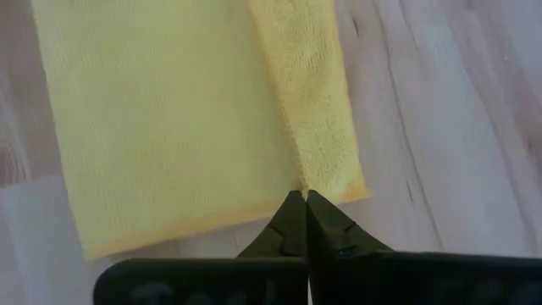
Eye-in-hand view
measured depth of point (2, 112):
14.6 centimeters.
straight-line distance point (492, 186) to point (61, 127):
25.9 centimeters.
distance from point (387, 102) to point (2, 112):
21.8 centimeters.
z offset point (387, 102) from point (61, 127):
2.5 centimeters.
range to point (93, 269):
14.5 centimeters.
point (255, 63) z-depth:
16.2 centimeters.
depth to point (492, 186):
17.5 centimeters.
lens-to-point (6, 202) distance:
14.3 centimeters.
